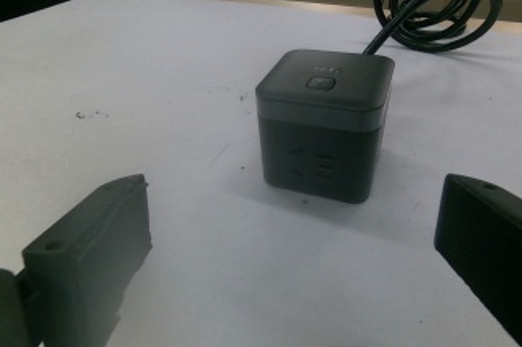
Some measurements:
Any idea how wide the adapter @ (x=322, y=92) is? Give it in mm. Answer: About 57 millimetres.
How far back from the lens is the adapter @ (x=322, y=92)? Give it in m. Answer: About 0.157 metres.
